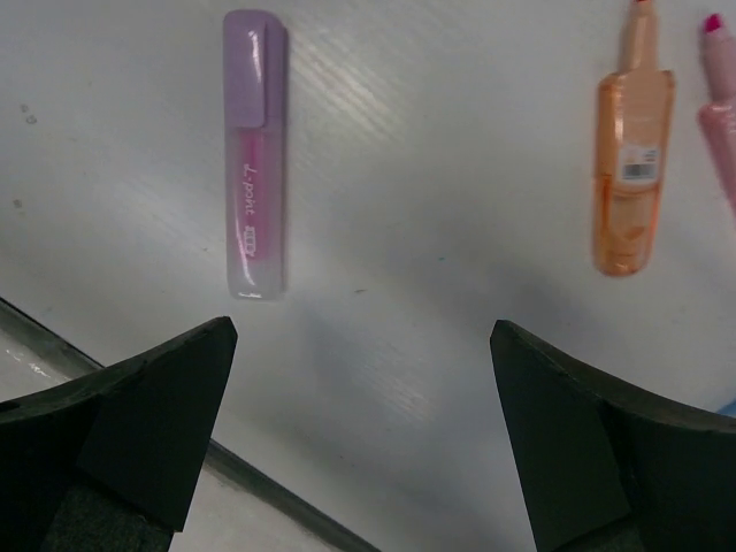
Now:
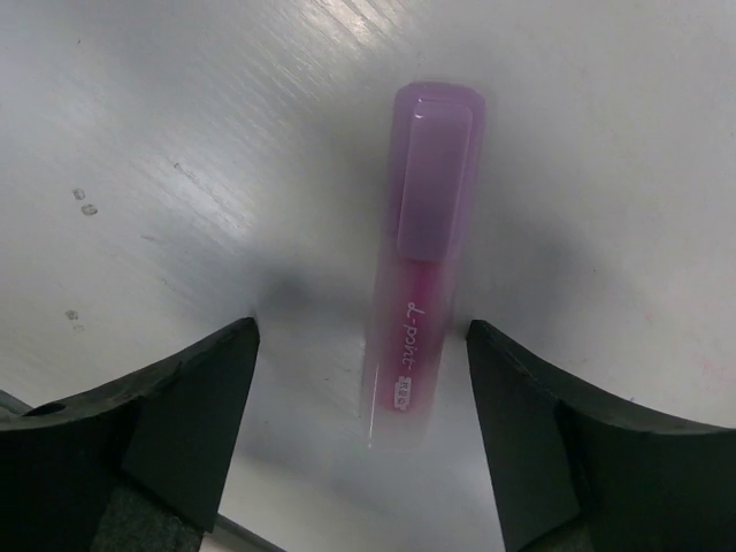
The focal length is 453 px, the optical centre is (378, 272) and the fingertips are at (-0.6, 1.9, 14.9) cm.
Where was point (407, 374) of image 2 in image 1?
[251, 223]
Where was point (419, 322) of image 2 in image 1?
[253, 179]
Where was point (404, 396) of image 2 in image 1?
[251, 243]
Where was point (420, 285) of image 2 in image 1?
[250, 150]
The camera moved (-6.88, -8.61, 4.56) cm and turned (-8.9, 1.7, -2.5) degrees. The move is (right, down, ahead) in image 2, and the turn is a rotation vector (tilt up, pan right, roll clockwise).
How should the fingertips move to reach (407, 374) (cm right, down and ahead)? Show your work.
Same point in image 1: (251, 223)
Lens distortion: small
With the camera's turn undone = (251, 223) rotated by (8.9, -1.7, 2.5) degrees = (236, 143)
Parallax in y = 143 − 374 = -231 px
Pixels from centre = 143 − 272 = -129 px
Depth = (focal length × move down − pixels from centre × move ahead) ÷ parallax = (453 × (-8.61) − (-129) × 4.56) ÷ (-231) = (-3900.33 − (-588.24)) ÷ (-231) = -3312.09 ÷ (-231) = 14.3 cm
Right of the camera = (x − centre x) × depth ÷ focal length = (407 − 378) × 14.3 ÷ 453 = 0.9 cm
Down from the camera = (y − centre y) × depth ÷ focal length = (374 − 272) × 14.3 ÷ 453 = 3.2 cm
Offset = (right, down, depth) − fingertips = (0.9, 3.2, 14.3) − (-0.6, 1.9, 14.9) = (1.5, 1.3, -0.6) cm
Between the fingers? yes
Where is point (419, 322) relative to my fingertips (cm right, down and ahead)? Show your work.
Same point in image 1: (253, 179)
Lens distortion: small
With the camera's turn undone = (253, 179) rotated by (8.9, -1.7, 2.5) degrees = (238, 95)
Parallax in y = 95 − 322 = -227 px
Pixels from centre = 95 − 272 = -177 px
Depth = (focal length × move down − pixels from centre × move ahead) ÷ parallax = (453 × (-8.61) − (-177) × 4.56) ÷ (-227) = (-3900.33 − (-807.12)) ÷ (-227) = -3093.21 ÷ (-227) = 13.6 cm
Right of the camera = (x − centre x) × depth ÷ focal length = (419 − 378) × 13.6 ÷ 453 = 1.2 cm
Down from the camera = (y − centre y) × depth ÷ focal length = (322 − 272) × 13.6 ÷ 453 = 1.5 cm
Offset = (right, down, depth) − fingertips = (1.2, 1.5, 13.6) − (-0.6, 1.9, 14.9) = (1.8, -0.4, -1.3) cm
Between the fingers? maybe
